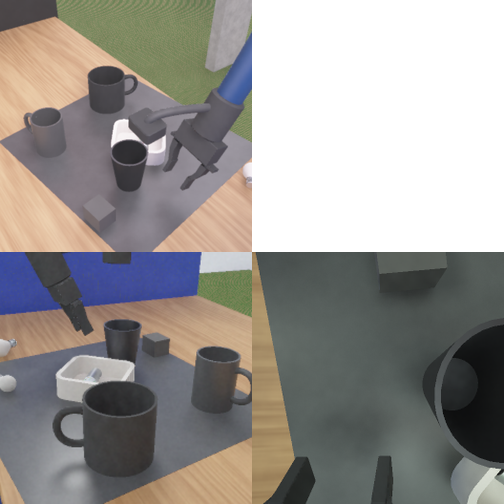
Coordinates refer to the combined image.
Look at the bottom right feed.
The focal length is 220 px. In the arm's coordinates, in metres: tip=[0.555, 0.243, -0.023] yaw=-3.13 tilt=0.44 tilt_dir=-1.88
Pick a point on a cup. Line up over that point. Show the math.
Cup: at (503, 392)
Where the gripper would land: (355, 441)
Offset right in the image ≈ 0.106 m
Offset up in the image ≈ 0.040 m
Image right, in the arm's axes = (cos(yaw), sin(yaw)) = (cos(-3.13), sin(-3.13)) = (-1.000, -0.012)
Image up, in the arm's axes = (-sin(yaw), cos(yaw)) = (0.012, -1.000)
Move = offset right × image right + offset up × image up = 0.106 × (-1.000, -0.012) + 0.040 × (0.012, -1.000) = (-0.106, -0.041) m
New position = tip + move = (0.555, 0.243) + (-0.106, -0.041) = (0.449, 0.202) m
Distance to move = √((-0.106)² + (-0.041)²) = 0.114 m
Lined up before moving (within 0.02 m)? 0.114 ≥ 0.02, so no
